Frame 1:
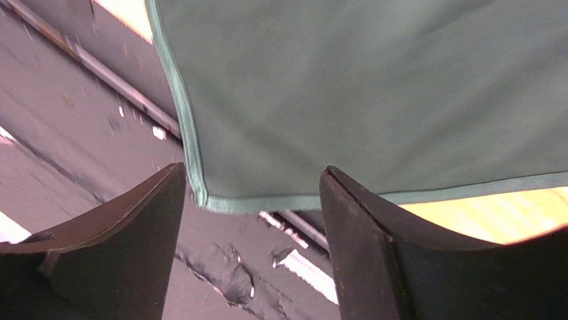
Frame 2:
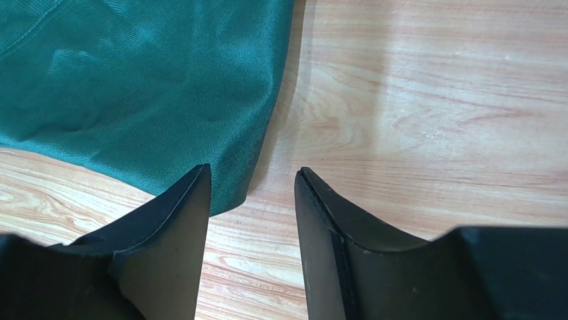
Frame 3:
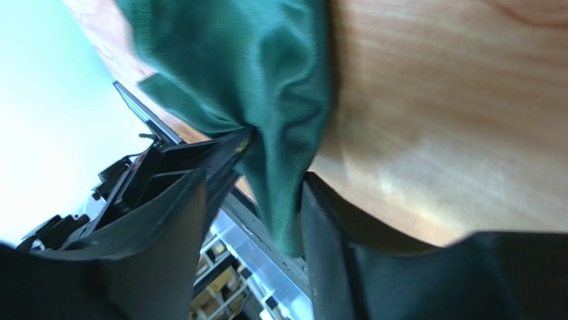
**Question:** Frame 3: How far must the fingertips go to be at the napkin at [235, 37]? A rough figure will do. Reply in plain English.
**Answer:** The distance separating the napkin at [235, 37] from the fingertips is 6 cm.

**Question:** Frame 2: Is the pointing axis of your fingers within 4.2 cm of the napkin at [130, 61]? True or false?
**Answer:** false

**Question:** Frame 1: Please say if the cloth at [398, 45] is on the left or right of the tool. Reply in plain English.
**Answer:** The cloth at [398, 45] lies to the gripper's right.

